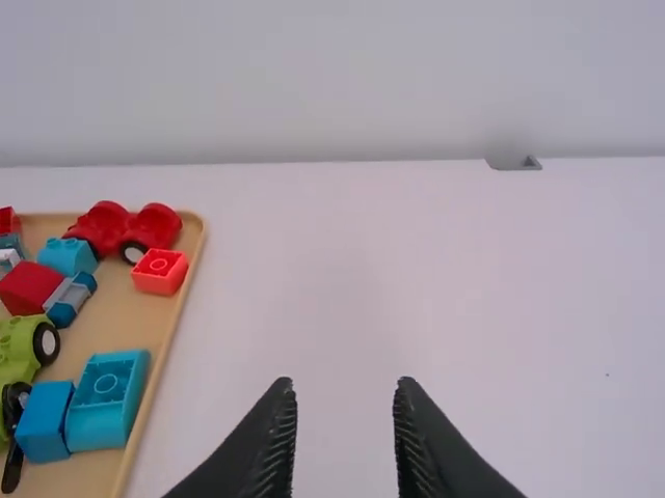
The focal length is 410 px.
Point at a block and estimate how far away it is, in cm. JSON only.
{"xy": [40, 438], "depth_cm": 21.7}
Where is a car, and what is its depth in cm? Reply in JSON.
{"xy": [114, 230], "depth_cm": 35.9}
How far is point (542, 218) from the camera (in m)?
0.423
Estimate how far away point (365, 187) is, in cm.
46.7
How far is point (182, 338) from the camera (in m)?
0.300
